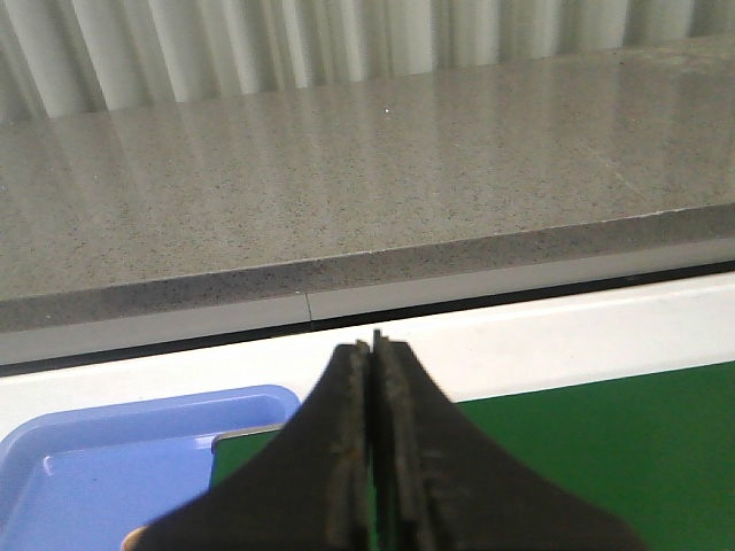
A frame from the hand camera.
> Figure out whether the surface at [64, 69] or the surface at [624, 149] is nearer the camera.
The surface at [624, 149].
> how much further back is the surface at [273, 377] compared to the surface at [279, 462]
[m]
0.49 m.
> Does the surface at [569, 359] sit beyond the 0.22 m mark from the camera?
Yes.
